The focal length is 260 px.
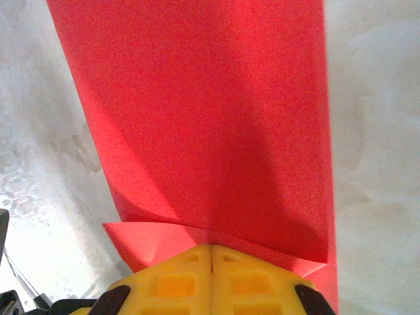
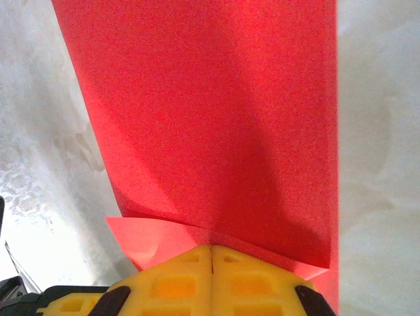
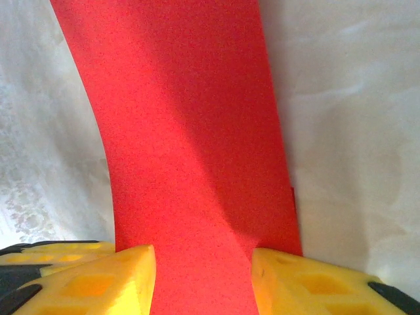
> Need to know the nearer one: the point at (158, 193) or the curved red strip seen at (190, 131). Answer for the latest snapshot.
curved red strip seen at (190, 131)
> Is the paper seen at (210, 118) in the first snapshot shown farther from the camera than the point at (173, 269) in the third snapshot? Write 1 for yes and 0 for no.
0
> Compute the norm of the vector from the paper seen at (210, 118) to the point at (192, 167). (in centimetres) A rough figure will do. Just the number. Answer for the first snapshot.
2
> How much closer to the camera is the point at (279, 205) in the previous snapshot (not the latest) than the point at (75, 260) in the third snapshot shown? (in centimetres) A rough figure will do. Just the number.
5
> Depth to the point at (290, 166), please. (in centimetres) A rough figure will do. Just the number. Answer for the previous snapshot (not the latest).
6
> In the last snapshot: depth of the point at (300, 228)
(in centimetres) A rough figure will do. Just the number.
8
